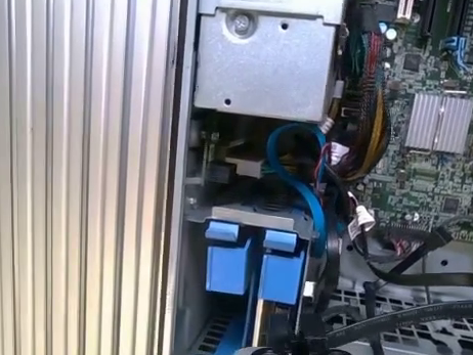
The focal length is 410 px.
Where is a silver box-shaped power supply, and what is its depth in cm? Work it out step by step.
Location: (270, 7)
Endpoints: (200, 27), (335, 38)
Span in the image = sqrt((335 - 200)^2 + (38 - 27)^2) = 135 px
True span: about 6.2 cm
Depth = focal length * true span / span in the image = 410 * 6.2 / 135 = 18.8 cm
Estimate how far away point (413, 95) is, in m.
0.310
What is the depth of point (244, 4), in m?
0.181
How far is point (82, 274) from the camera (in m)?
0.418
